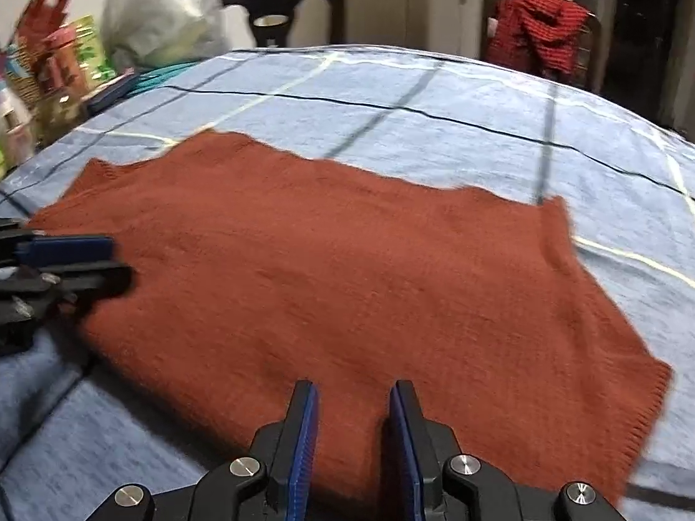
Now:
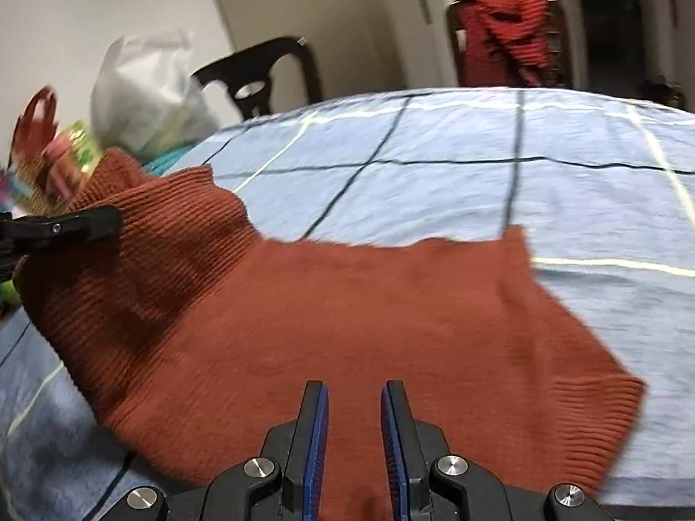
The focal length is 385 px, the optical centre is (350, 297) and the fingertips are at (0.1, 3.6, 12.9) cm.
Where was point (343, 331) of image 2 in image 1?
[373, 254]
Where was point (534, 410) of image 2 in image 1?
[582, 375]
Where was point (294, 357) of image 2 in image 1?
[315, 271]
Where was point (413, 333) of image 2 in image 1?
[452, 272]
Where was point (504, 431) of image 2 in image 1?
[554, 389]
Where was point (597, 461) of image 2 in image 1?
[639, 435]
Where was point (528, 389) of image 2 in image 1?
[574, 352]
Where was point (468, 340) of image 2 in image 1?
[512, 291]
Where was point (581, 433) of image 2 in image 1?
[623, 406]
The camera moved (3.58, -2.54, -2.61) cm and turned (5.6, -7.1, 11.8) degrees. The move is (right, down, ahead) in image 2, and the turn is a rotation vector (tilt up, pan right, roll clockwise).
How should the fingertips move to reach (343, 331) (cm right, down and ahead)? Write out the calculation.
Match in image 1: (373, 254)
Lens distortion: small
Corrected for the turn = (373, 254) rotated by (-5.6, 7.1, -11.8) degrees = (415, 283)
Disparity in x = 415 − 343 = 72 px
Pixels from centre = 415 − 350 = 65 px
Depth = (focal length × move right − pixels from centre × move ahead) ÷ disparity = (385 × 3.58 − 65 × (-2.61)) ÷ 72 = (1378.3 − (-169.65)) ÷ 72 = 1547.95 ÷ 72 = 21.5 cm
Right of the camera = (x − centre x) × depth ÷ focal length = (343 − 350) × 21.5 ÷ 385 = -0.4 cm
Down from the camera = (y − centre y) × depth ÷ focal length = (331 − 297) × 21.5 ÷ 385 = 1.9 cm
Offset = (right, down, depth) − fingertips = (-0.4, 1.9, 21.5) − (0.1, 3.6, 12.9) = (-0.5, -1.7, 8.6) cm
Is that point where the fingertips would close? no
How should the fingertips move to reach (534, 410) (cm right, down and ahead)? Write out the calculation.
Match in image 1: (582, 375)
Lens distortion: too large to triangulate
Depth by eye ≈ 13.9 cm
Right of the camera ≈ 7.5 cm
Down from the camera ≈ 4.6 cm
Offset = (right, down, depth) − fingertips = (7.5, 4.6, 13.9) − (0.1, 3.6, 12.9) = (7.4, 1.0, 1.0) cm
Is that point where the fingertips would close? no
